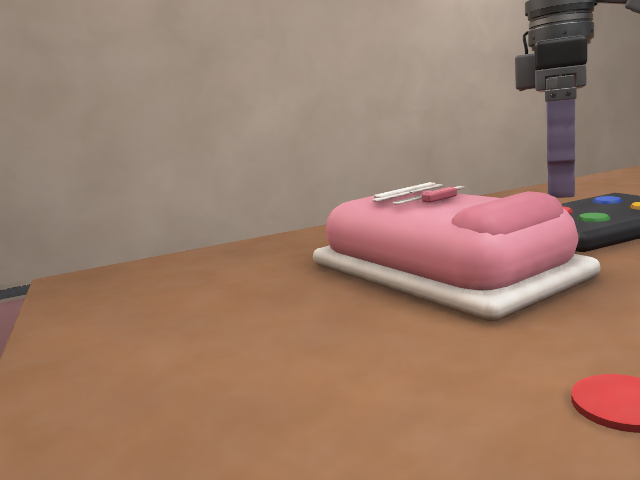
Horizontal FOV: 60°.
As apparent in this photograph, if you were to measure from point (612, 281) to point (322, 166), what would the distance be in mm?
1242

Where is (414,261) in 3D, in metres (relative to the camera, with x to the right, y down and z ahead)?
(0.094, 0.021, 0.553)

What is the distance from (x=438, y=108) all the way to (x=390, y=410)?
1611 millimetres

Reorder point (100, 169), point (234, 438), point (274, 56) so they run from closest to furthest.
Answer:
point (234, 438), point (100, 169), point (274, 56)

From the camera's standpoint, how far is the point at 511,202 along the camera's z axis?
0.529 meters

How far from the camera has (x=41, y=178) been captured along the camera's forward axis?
1.450 metres

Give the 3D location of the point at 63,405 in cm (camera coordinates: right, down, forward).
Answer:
(-19.4, 12.5, 42.2)

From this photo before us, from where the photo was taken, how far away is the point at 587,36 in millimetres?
563

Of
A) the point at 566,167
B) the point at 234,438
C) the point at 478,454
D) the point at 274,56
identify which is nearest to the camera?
the point at 478,454

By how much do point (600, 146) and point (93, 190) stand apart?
181.5 cm

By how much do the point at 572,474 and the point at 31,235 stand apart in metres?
1.482

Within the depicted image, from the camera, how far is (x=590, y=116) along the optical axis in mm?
2087

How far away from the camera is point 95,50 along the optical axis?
1440mm

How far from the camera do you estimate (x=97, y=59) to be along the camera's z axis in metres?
1.446

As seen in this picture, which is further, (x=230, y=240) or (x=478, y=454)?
(x=230, y=240)

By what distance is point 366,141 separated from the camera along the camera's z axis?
177.0 cm

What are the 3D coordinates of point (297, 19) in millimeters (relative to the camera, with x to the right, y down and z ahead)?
(-65, -640, 1617)

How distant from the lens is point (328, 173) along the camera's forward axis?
1.743 meters

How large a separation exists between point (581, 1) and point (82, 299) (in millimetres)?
639

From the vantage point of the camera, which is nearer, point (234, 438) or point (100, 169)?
point (234, 438)

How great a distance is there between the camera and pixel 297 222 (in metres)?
1.736

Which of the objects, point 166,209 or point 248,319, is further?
point 166,209

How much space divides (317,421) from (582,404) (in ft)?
0.543
